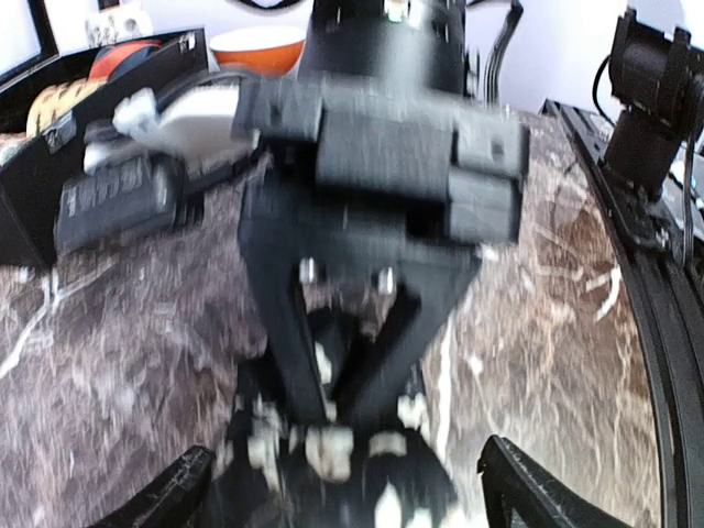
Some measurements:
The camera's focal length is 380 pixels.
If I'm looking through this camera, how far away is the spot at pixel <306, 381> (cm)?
Depth: 10.9 centimeters.
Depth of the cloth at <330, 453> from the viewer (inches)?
Maybe 4.5 inches.
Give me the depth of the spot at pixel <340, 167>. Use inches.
Depth: 2.9 inches.
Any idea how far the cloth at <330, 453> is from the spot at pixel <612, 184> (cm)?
30.6 centimeters or so.
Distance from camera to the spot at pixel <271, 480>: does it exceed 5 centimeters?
yes
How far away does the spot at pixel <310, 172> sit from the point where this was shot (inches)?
3.7 inches.
